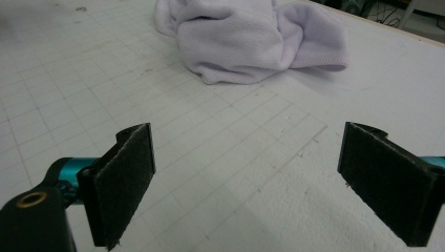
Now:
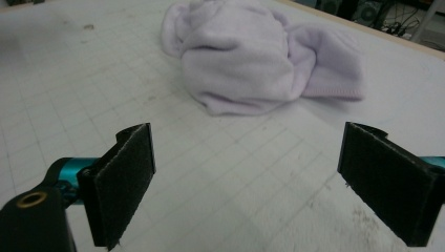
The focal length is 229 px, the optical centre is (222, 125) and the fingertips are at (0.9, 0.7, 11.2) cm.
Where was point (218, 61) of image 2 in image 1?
[212, 29]
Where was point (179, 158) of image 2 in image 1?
[178, 118]
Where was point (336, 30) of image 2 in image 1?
[321, 7]
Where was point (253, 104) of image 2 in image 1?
[246, 73]
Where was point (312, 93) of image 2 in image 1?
[300, 64]
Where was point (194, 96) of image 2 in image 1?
[190, 67]
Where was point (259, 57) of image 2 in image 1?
[252, 24]
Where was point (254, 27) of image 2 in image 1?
[246, 1]
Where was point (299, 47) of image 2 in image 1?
[288, 23]
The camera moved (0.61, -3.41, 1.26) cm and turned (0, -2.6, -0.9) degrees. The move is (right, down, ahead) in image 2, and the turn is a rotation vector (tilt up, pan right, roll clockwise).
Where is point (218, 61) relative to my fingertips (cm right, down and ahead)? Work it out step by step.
Match in image 1: (212, 29)
Lens distortion: small
With the camera's turn undone = (212, 29) rotated by (0, 2.6, 0.9) degrees = (224, 29)
Shift in y = 29 - 61 = -32 px
Pixels from centre = 29 - 125 = -96 px
Depth = (focal length · move down - pixels from centre · move ahead) / shift = (229 · (-3.41) - (-96) · 1.26) / (-32) = (-780.89 - (-120.96)) / (-32) = -659.93 / (-32) = 20.6 cm
Right of the camera = (x - centre x) · depth / focal length = (218 - 222) · 20.6 / 229 = -0.4 cm
Down from the camera = (y - centre y) · depth / focal length = (61 - 125) · 20.6 / 229 = -5.8 cm
From the fingertips = (right, down, depth) - fingertips = (-0.4, -5.8, 20.6) - (0.9, 0.7, 11.2) = (-1.3, -6.5, 9.4) cm
If I closed now, would that point be between the fingertips? no
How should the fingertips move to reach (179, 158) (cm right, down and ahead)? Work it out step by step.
Match in image 1: (178, 118)
Lens distortion: small
With the camera's turn undone = (178, 118) rotated by (0, 2.6, 0.9) degrees = (189, 117)
Shift in y = 117 - 158 = -41 px
Pixels from centre = 117 - 125 = -8 px
Depth = (focal length · move down - pixels from centre · move ahead) / shift = (229 · (-3.41) - (-8) · 1.26) / (-41) = (-780.89 - (-10.08)) / (-41) = -770.81 / (-41) = 18.8 cm
Right of the camera = (x - centre x) · depth / focal length = (179 - 222) · 18.8 / 229 = -3.5 cm
Down from the camera = (y - centre y) · depth / focal length = (158 - 125) · 18.8 / 229 = 2.7 cm
From the fingertips = (right, down, depth) - fingertips = (-3.5, 2.7, 18.8) - (0.9, 0.7, 11.2) = (-4.4, 2.0, 7.6) cm
If I closed now, would that point be between the fingertips? no
